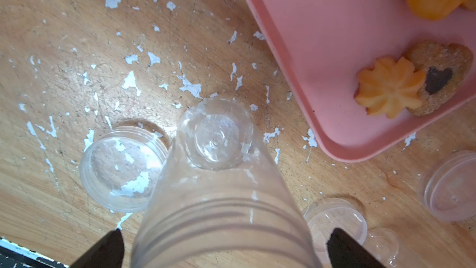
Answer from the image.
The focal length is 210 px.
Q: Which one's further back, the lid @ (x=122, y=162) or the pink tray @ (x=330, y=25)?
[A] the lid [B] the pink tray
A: [A] the lid
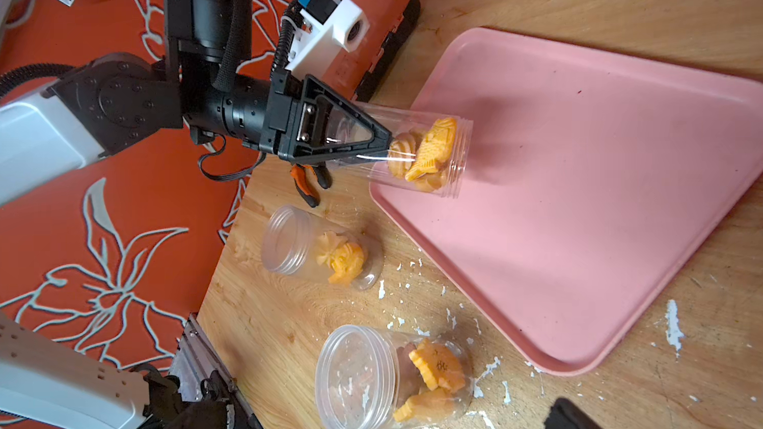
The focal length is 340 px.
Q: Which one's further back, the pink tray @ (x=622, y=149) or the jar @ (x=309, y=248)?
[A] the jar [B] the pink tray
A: [A] the jar
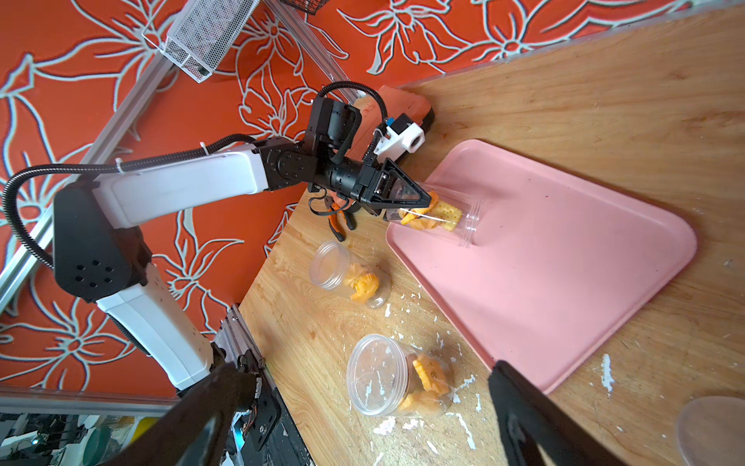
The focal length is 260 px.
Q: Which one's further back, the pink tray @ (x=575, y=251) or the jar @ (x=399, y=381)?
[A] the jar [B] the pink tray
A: [B] the pink tray
